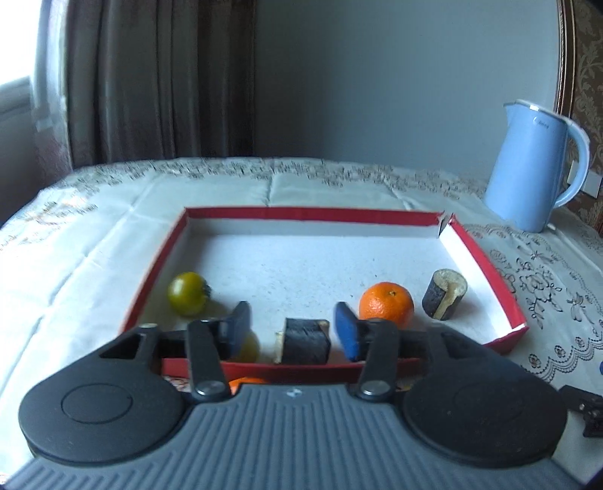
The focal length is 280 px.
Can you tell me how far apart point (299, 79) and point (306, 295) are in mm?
1065

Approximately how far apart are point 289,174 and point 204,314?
0.321 meters

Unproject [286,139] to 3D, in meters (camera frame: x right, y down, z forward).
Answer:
(-0.037, -0.443, 1.192)

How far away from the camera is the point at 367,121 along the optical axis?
101.8cm

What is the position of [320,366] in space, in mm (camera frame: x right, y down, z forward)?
(15, 72, 147)

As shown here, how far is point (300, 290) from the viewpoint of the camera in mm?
246

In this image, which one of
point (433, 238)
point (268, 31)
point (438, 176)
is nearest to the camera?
point (433, 238)

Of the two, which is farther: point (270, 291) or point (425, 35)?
point (425, 35)

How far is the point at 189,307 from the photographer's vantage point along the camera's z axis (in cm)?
19.9

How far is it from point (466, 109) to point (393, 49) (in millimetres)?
354

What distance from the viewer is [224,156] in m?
1.163

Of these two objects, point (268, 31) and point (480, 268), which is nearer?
point (480, 268)

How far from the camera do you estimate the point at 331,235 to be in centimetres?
31.8

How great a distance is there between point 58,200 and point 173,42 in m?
0.597

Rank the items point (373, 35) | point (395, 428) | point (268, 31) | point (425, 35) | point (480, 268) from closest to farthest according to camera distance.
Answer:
point (395, 428), point (480, 268), point (425, 35), point (373, 35), point (268, 31)

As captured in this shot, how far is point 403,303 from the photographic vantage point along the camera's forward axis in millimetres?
193

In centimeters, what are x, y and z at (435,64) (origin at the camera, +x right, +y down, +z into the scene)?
(52.0, -64.9, 79.3)

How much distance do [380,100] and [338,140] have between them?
246 millimetres

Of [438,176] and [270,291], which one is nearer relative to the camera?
[270,291]

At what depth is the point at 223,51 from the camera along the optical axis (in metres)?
0.904

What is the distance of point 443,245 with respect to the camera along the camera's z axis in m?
0.315

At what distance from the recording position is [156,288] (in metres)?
0.215

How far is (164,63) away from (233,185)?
57.1cm
